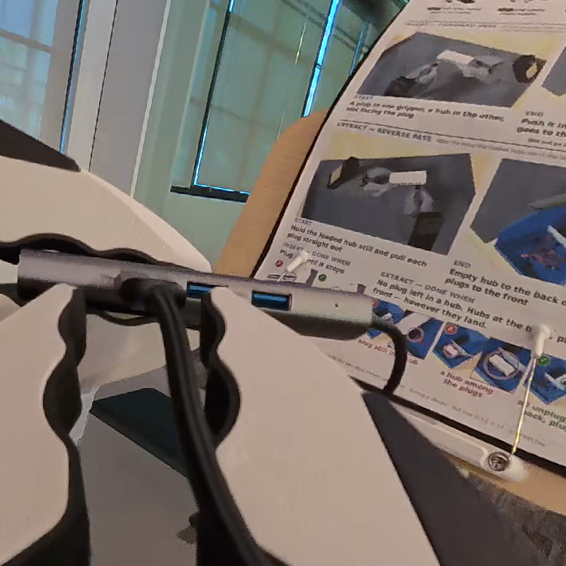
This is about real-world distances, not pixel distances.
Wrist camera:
Q: Kindly provide the distance between point (x=55, y=494) and point (x=333, y=282). Roughly is fine. Spell it out.
A: Forty-two centimetres.
Q: how much farther is point (x=333, y=282) compared to point (x=513, y=417)
Roughly is fine. Spell it out.
A: Eight centimetres.
Q: Tell which is farther away: point (x=289, y=238) or point (x=55, y=494).
A: Point (x=289, y=238).
Q: Looking at this photo, what's the depth of point (x=226, y=200)? Roughly is fine. Spell it out.
A: Five hundred five centimetres.
Q: whats closer to the camera point (x=279, y=231) or point (x=43, y=190)
A: Point (x=43, y=190).
